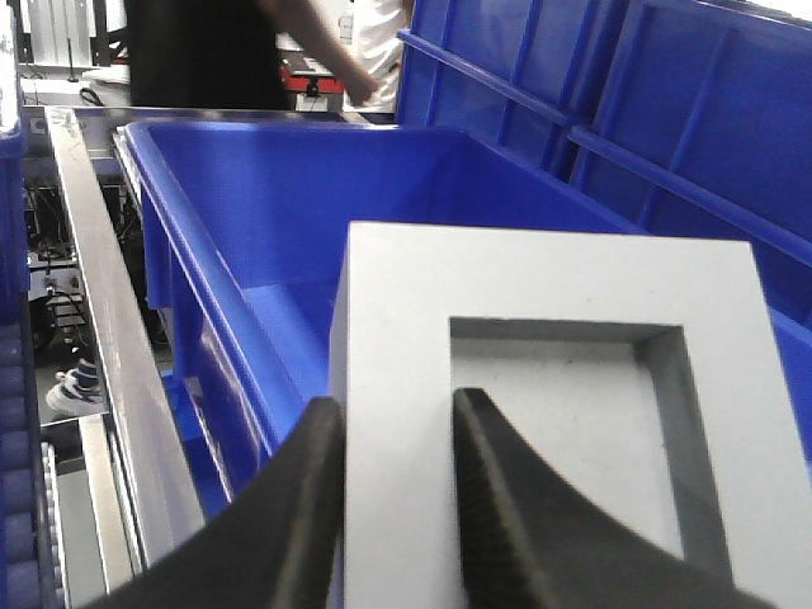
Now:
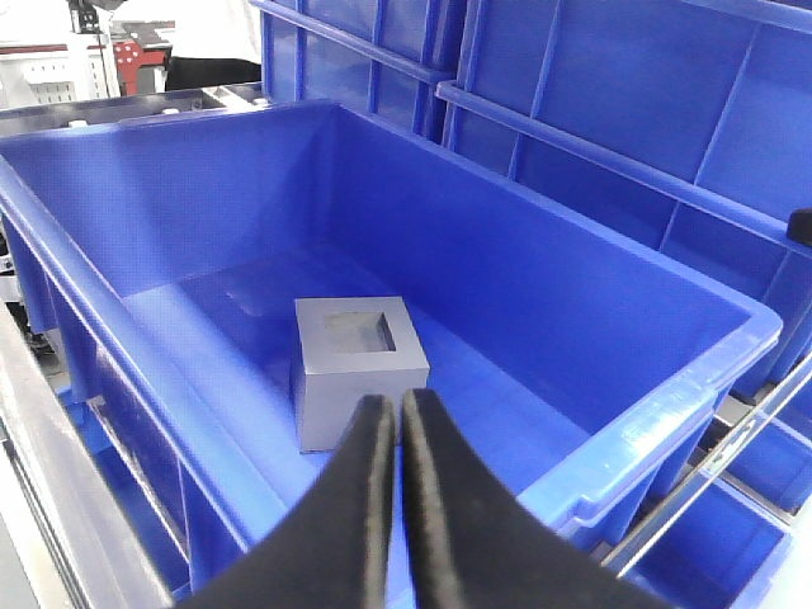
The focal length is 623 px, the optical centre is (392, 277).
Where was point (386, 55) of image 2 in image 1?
[522, 95]
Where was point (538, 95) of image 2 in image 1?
[680, 150]
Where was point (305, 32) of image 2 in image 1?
[443, 67]
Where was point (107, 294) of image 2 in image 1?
[222, 273]
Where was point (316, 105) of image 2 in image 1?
[444, 132]
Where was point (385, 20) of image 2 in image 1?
[526, 63]
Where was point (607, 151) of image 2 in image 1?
[751, 215]
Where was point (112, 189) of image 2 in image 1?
[242, 185]
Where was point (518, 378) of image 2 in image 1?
hidden
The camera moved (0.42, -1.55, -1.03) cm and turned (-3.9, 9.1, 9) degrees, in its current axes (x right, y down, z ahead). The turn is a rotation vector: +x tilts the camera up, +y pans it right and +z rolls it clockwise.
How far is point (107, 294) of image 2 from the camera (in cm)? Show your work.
In image 1: (222, 273)
Lens distortion: small
With the camera's turn undone = (222, 273) rotated by (3.9, -9.1, -9) degrees = (108, 265)
Parallax in y = 265 - 294 = -29 px
Pixels from centre = 265 - 277 = -12 px
Depth = (focal length × move down - pixels from centre × move ahead) / parallax = (623 × (-1.55) - (-12) × (-1.03)) / (-29) = (-965.65 - 12.36) / (-29) = -978.01 / (-29) = 33.7 cm
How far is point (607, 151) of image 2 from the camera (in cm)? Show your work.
In image 1: (751, 215)
Lens distortion: small
With the camera's turn undone = (751, 215) rotated by (3.9, -9.1, -9) degrees = (617, 133)
Parallax in y = 133 - 151 = -18 px
Pixels from centre = 133 - 277 = -144 px
Depth = (focal length × move down - pixels from centre × move ahead) / parallax = (623 × (-1.55) - (-144) × (-1.03)) / (-18) = (-965.65 - 148.32) / (-18) = -1113.97 / (-18) = 61.9 cm
